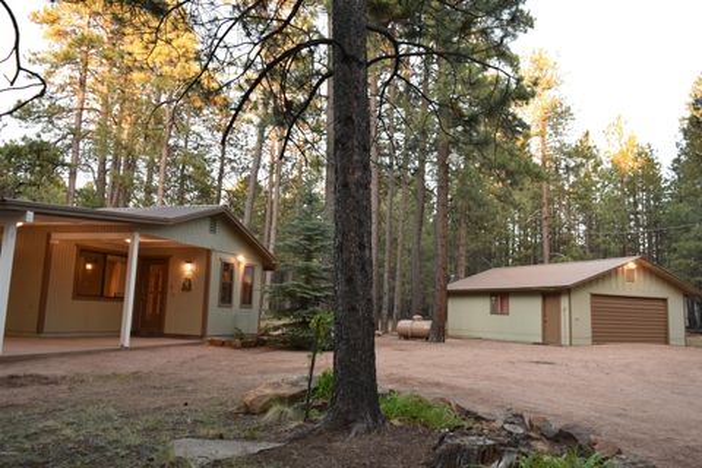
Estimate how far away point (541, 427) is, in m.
4.828
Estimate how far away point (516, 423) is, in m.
4.656
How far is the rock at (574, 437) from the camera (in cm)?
459.4
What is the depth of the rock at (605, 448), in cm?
435.5
